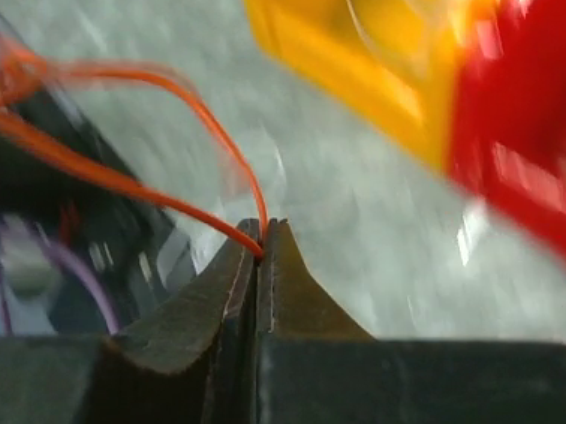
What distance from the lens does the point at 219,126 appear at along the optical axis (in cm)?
34.1

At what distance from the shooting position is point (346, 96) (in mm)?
253

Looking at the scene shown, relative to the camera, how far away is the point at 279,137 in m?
0.316

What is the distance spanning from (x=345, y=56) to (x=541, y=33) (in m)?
0.081

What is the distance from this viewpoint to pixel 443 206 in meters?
0.259

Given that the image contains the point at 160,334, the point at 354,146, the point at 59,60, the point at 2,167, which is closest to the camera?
the point at 160,334

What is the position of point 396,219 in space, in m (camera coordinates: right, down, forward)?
(0.052, 0.003, 0.273)

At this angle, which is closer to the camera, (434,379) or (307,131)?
(434,379)

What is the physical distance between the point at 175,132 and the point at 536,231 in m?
0.230

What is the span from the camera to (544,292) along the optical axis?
0.234 meters

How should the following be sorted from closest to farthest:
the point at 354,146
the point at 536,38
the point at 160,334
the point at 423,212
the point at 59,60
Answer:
the point at 160,334 < the point at 536,38 < the point at 423,212 < the point at 354,146 < the point at 59,60

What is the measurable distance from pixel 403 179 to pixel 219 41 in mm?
149

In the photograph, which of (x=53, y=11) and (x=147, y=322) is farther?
(x=53, y=11)

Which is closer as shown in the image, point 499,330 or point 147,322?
point 147,322

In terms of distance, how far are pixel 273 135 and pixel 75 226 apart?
0.170m

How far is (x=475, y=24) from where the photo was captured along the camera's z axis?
6.83 inches

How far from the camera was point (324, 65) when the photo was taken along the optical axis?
25.2 centimetres

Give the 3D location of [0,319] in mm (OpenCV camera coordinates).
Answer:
(-220, 83, 465)

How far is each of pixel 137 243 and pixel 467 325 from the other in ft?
0.690

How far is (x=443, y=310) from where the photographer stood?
25.8cm

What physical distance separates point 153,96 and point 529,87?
0.813ft

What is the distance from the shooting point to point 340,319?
0.087m

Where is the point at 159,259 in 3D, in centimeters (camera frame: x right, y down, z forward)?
(-7.6, 2.9, 36.5)
